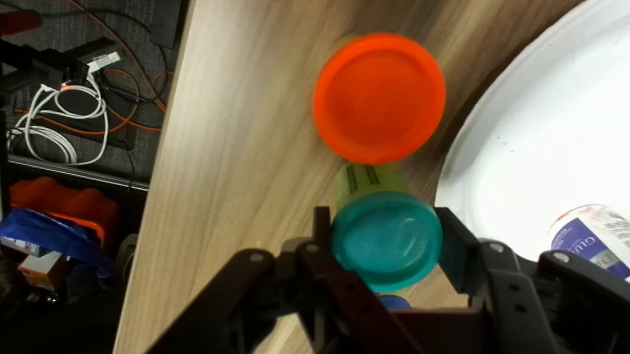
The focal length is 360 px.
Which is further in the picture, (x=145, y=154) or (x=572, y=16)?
(x=145, y=154)

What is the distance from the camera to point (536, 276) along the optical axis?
0.117 m

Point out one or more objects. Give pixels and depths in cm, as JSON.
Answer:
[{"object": "orange lid", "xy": [379, 98], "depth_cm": 14.0}, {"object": "teal lid", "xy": [386, 245], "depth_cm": 15.6}]

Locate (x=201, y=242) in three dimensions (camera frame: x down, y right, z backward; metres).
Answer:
(0.042, -0.077, -0.241)

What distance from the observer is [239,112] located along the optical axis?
19.5 cm

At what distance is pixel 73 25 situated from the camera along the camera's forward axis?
1127mm

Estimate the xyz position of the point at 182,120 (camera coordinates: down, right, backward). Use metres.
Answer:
(-0.032, -0.073, -0.196)

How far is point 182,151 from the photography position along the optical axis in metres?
0.206

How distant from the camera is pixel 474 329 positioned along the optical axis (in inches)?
3.52

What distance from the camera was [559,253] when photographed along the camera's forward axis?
119 mm

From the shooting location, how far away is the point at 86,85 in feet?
3.966

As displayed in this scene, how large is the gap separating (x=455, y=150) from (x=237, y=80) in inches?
4.74

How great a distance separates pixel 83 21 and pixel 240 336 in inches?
53.28

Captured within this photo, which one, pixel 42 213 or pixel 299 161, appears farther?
pixel 42 213

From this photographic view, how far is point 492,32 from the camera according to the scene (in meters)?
0.179

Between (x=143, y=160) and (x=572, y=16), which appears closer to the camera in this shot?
(x=572, y=16)

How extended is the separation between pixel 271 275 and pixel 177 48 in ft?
4.030

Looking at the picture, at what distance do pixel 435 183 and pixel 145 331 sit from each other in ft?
0.815
